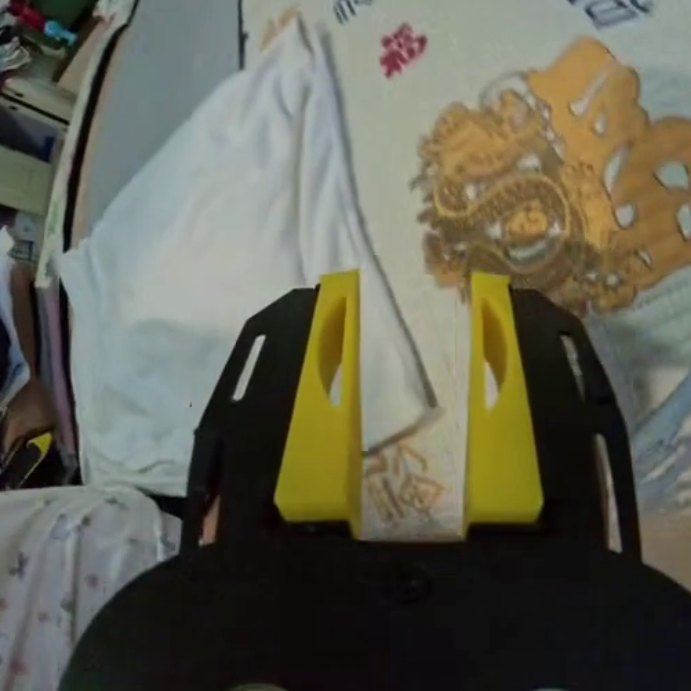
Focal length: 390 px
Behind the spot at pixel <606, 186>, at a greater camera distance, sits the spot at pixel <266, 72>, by eight inches.
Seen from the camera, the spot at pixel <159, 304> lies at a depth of twenty inches.
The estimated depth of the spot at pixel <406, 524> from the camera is fourteen inches.
